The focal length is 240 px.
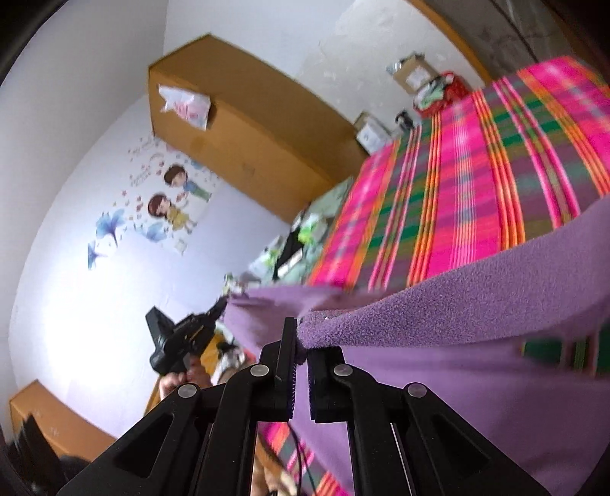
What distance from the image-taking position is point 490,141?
25.3 cm

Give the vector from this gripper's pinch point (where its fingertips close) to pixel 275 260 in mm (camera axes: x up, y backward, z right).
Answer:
(42, -1156, -158)

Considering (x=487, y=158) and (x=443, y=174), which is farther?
(x=443, y=174)

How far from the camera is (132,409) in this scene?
1247 millimetres

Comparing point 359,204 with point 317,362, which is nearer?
point 317,362

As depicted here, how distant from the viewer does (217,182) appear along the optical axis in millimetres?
1831

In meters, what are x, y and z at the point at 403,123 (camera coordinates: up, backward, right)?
(0.856, -1.192, 0.614)

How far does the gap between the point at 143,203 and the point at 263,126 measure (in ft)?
3.80

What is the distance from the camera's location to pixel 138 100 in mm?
1477

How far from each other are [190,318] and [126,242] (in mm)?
1617

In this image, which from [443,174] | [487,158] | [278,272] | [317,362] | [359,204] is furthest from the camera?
[278,272]

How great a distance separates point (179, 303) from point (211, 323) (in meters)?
1.44

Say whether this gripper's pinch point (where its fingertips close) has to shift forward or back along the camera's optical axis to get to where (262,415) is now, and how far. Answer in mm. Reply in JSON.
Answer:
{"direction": "back", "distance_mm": 65}

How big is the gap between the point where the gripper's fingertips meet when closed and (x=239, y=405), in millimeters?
74

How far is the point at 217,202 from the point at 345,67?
1413 millimetres

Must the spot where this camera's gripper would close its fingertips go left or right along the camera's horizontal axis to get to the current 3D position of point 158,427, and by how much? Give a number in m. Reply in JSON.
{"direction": "left", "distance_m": 0.044}

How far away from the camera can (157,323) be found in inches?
14.06

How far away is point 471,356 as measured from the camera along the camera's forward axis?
161 millimetres

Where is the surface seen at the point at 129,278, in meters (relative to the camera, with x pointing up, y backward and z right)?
(-0.128, -1.432, -1.328)

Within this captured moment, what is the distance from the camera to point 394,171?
49.1 centimetres

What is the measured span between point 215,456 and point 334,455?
25.9 cm

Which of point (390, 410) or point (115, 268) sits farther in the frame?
point (115, 268)

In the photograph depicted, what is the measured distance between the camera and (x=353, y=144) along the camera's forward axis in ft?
4.70

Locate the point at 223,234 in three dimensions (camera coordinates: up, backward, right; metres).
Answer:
(0.220, -1.822, -0.654)

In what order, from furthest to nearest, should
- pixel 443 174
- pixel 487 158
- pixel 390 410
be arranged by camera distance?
pixel 443 174, pixel 487 158, pixel 390 410

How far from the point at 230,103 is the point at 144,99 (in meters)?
1.45

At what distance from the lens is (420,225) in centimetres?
32.8
